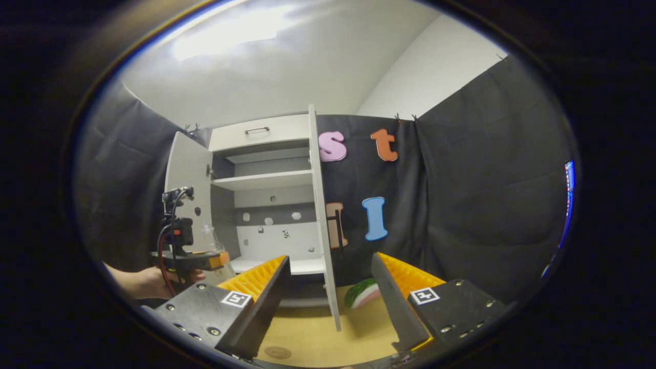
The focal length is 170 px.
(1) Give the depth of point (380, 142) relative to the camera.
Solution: The depth of point (380, 142) is 1111 mm.
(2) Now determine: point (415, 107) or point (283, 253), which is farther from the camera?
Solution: Of point (415, 107) and point (283, 253), the one sitting further away is point (415, 107).
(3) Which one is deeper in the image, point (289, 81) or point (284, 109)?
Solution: When point (284, 109) and point (289, 81) are compared by camera distance, the farther is point (284, 109).
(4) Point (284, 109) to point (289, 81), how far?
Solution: The direct distance between point (284, 109) and point (289, 81) works out to 648 mm.
